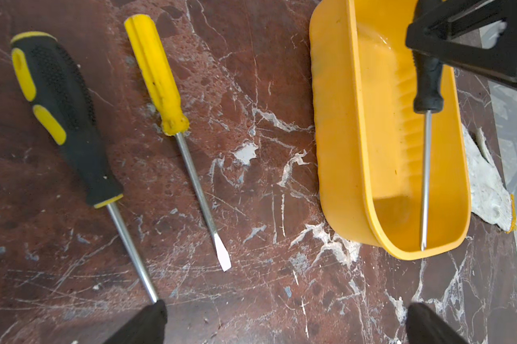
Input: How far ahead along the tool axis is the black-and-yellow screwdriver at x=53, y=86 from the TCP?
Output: 0.067 m
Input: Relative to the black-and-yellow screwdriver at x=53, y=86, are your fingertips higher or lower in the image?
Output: lower
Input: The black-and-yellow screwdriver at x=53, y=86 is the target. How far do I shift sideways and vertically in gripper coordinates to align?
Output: left 0.108 m, up 0.061 m
